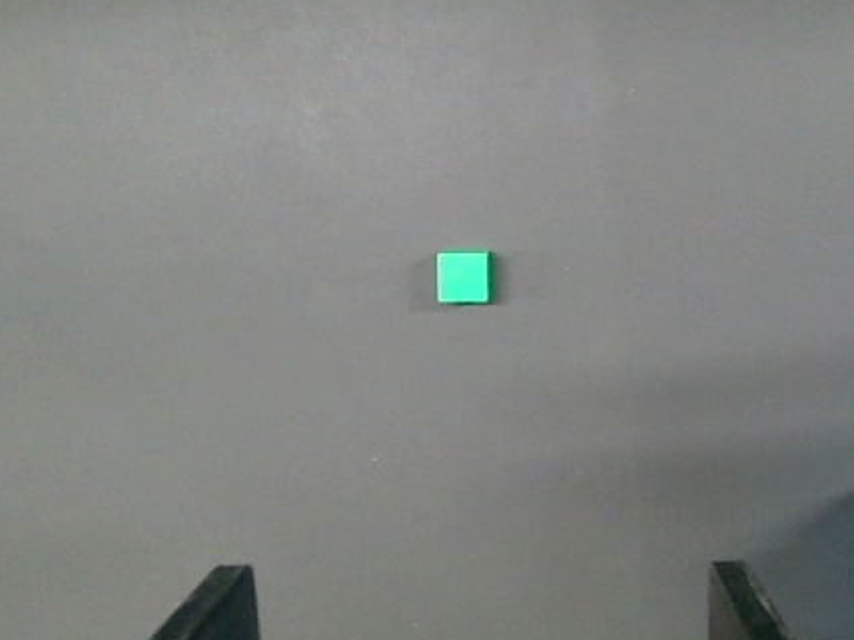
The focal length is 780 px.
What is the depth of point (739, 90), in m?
0.565
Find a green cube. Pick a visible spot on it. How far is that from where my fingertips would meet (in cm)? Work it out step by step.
Where the fingertips would meet: pixel (486, 615), depth ≈ 16.4 cm
Green cube: pixel (463, 284), depth ≈ 57.6 cm
Forward = object depth - fingertip depth = 57.6 - 16.4 = 41.2 cm
Right of the fingertips ≈ -4.2 cm
Down from the fingertips ≈ -9.2 cm
Distance = sqrt(forward^2 + right^2 + down^2) = sqrt(41.2^2 + (-4.2)^2 + (-9.2)^2) = 42.4 cm
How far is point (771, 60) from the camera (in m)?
0.562
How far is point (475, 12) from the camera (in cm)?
55.6
